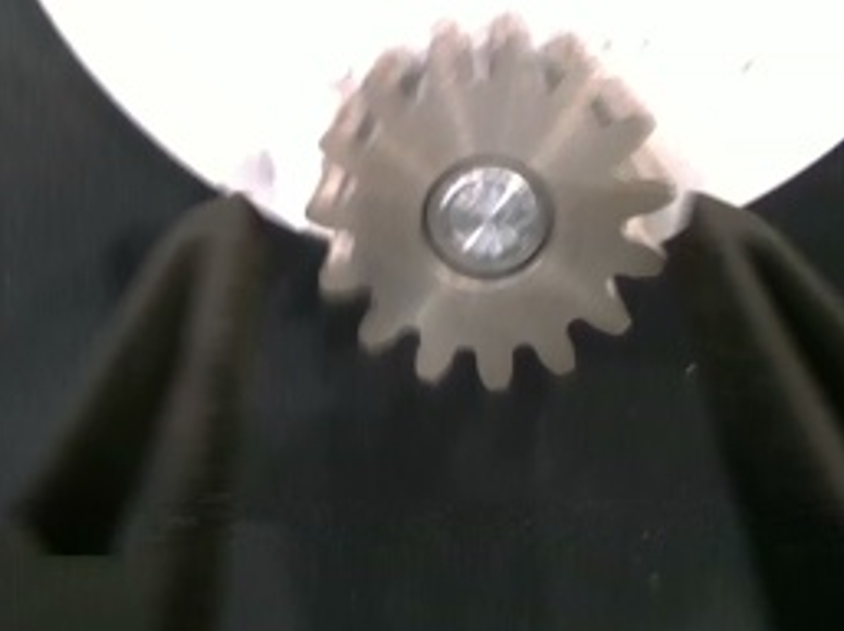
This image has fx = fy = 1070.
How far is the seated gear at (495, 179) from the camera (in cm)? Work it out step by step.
Actual span ~ 3.5 cm
Endpoints: (463, 350), (524, 30)
Span in pixels = sqrt((524 - 463)**2 + (350 - 30)**2) = 326 px
Depth = focal length * actual span / span in pixels = 1070 * 3.5 / 326 = 11.5 cm
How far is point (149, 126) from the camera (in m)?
0.15
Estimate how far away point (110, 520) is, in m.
0.08
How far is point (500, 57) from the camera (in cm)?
11.0
